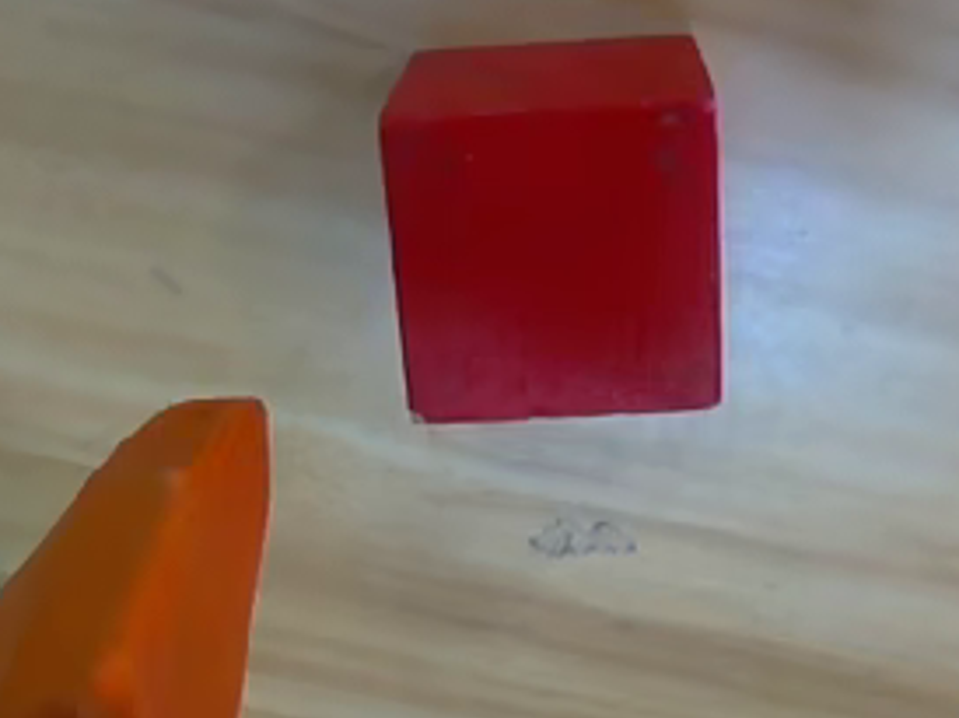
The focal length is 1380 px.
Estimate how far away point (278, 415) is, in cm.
22.1
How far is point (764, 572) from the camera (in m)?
0.23
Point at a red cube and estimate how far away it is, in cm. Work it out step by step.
Position in the image: (551, 169)
Endpoints: (394, 239), (719, 221)
Span in pixels = sqrt((719 - 394)**2 + (239 - 221)**2) = 325 px
True span ~ 3.9 cm
Depth = focal length * true span / span in pixels = 1380 * 3.9 / 325 = 16.6 cm
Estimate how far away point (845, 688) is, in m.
0.24
